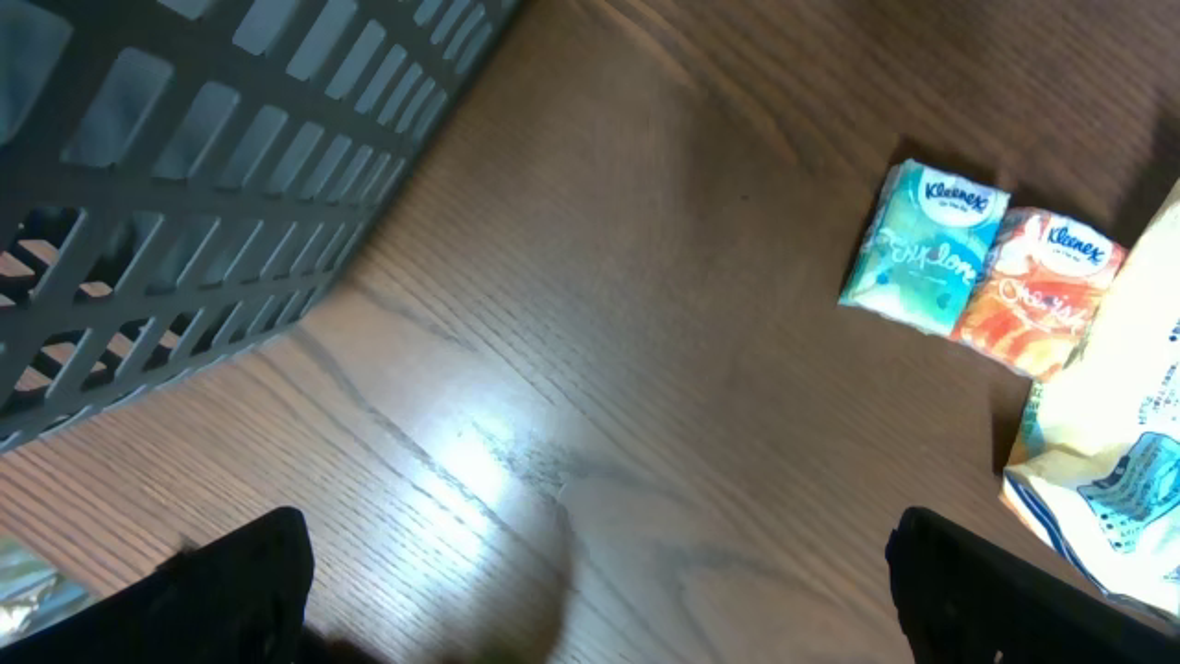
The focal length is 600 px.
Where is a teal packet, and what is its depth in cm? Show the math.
Location: (941, 213)
Edge pixels: (898, 320), (951, 175)
Apparent size = √((951 - 898)² + (320 - 175)²) = 154 px
True size ≈ 7.3 cm
Distance = focal length · true size / apparent size = 600 · 7.3 / 154 = 28.4 cm
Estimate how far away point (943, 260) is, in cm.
28.2
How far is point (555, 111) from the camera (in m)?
0.313
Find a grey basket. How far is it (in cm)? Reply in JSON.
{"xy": [218, 122], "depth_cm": 15.2}
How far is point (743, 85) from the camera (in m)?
0.307
